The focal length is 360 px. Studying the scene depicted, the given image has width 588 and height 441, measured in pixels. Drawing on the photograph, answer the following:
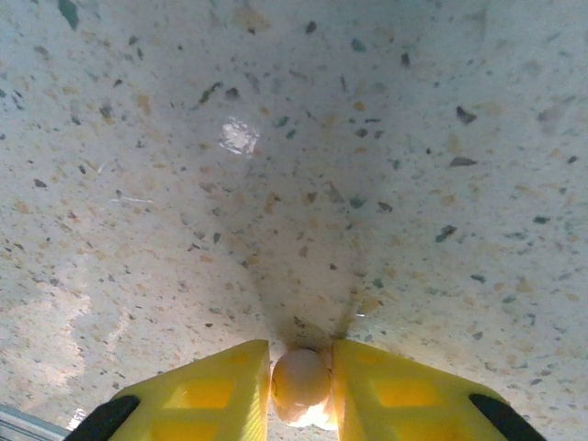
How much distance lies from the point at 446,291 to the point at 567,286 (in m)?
0.021

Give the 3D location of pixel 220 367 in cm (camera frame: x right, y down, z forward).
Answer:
(-1.5, 3.0, 7.4)

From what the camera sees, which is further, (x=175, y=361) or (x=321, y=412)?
(x=175, y=361)

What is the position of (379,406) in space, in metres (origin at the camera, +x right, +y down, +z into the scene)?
(0.014, 0.030, 0.060)

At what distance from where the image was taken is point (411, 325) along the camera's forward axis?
81 mm

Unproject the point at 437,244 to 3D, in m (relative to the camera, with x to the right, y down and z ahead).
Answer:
(0.027, 0.004, 0.067)

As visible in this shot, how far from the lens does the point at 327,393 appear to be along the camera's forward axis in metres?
0.087

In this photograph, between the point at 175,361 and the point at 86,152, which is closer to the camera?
the point at 86,152

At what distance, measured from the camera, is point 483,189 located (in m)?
0.059

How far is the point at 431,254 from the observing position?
0.226ft

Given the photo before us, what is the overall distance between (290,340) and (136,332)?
0.160 ft

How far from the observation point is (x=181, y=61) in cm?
5.7

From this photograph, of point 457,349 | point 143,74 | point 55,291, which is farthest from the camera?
point 55,291

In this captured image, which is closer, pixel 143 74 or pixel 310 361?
pixel 143 74

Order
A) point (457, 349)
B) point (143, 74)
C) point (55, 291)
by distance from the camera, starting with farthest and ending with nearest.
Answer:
point (55, 291), point (457, 349), point (143, 74)

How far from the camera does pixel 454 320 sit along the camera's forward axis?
7.7 centimetres

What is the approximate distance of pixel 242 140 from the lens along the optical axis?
6.3 cm

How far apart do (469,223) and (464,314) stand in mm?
24

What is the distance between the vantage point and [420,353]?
0.086 meters

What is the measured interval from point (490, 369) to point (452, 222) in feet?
0.145

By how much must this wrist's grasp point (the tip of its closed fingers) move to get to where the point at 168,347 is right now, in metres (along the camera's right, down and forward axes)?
(-0.040, 0.003, 0.016)

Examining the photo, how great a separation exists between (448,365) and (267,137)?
0.069 m

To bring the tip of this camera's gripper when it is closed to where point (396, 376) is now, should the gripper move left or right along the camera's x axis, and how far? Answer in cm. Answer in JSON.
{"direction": "right", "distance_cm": 1.8}

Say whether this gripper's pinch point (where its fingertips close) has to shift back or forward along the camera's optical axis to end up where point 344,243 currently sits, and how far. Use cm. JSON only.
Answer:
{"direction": "back", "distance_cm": 2.1}

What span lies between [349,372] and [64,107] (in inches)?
2.96

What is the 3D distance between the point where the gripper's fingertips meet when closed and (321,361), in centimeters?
0.6

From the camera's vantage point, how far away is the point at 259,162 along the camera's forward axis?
0.214ft
